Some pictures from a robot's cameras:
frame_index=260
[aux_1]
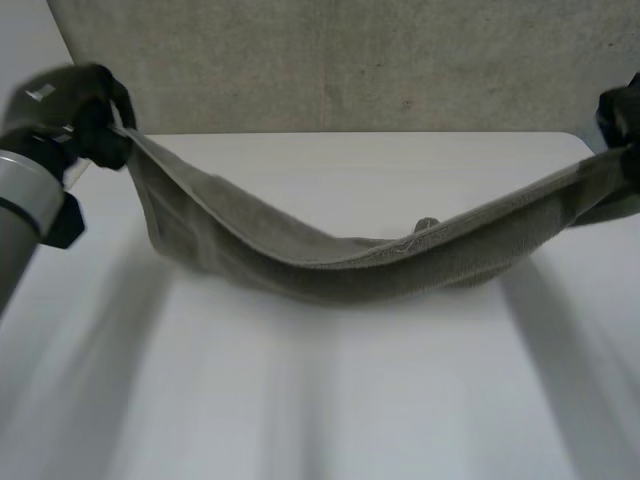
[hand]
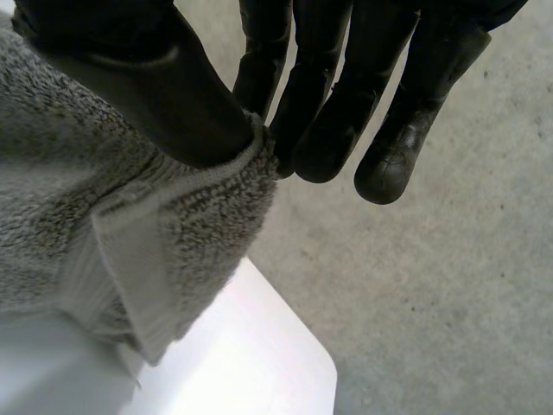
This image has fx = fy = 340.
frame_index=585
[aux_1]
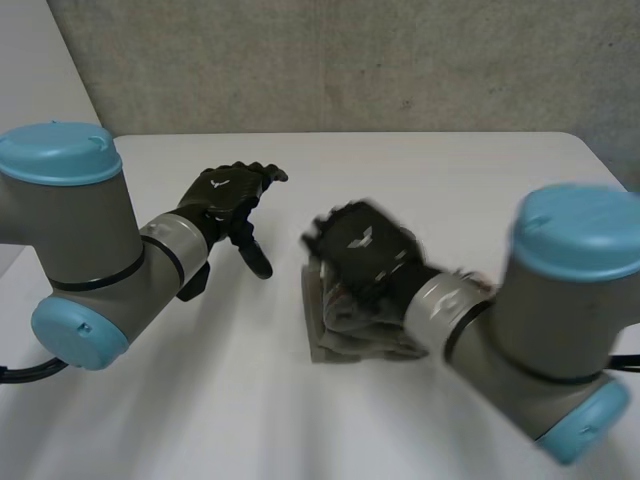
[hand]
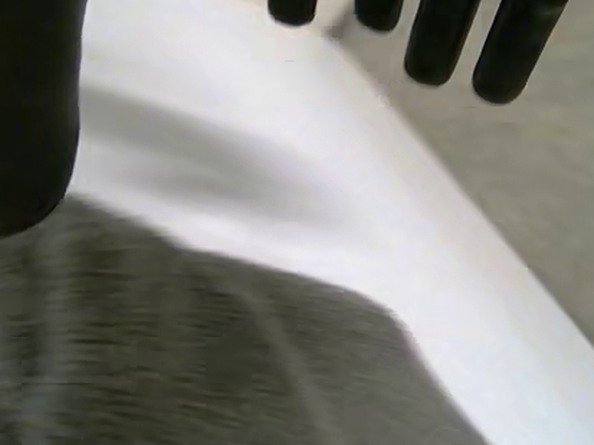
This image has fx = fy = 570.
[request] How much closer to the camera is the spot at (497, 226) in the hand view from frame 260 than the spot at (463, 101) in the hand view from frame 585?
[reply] 5.0 inches.
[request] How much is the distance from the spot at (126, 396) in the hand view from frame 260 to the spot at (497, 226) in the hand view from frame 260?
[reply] ~26.4 inches.
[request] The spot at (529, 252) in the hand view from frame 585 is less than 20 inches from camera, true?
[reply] No.
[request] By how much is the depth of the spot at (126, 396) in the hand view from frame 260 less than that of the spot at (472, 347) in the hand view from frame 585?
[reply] 2.8 inches.
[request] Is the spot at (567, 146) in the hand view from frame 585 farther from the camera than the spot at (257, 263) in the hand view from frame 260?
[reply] No.
